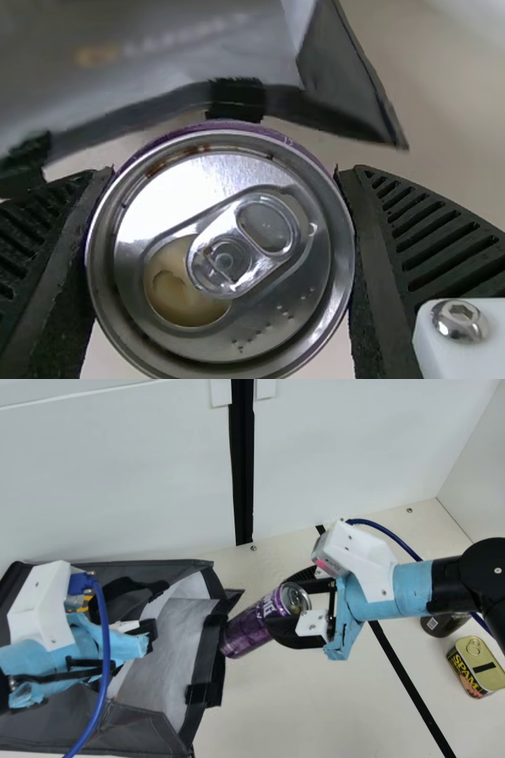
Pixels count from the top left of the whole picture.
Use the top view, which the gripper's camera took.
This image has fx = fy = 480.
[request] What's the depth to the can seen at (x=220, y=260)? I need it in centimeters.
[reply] 9.7cm.
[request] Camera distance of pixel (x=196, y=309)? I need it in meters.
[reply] 0.098m.
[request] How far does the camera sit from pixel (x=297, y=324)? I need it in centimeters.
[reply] 9.8cm.
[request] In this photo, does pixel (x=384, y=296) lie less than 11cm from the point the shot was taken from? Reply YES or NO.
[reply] YES.
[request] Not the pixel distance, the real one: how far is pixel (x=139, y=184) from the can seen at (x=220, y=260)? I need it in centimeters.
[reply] 2.2cm.
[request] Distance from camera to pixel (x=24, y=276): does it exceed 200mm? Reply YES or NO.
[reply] NO.
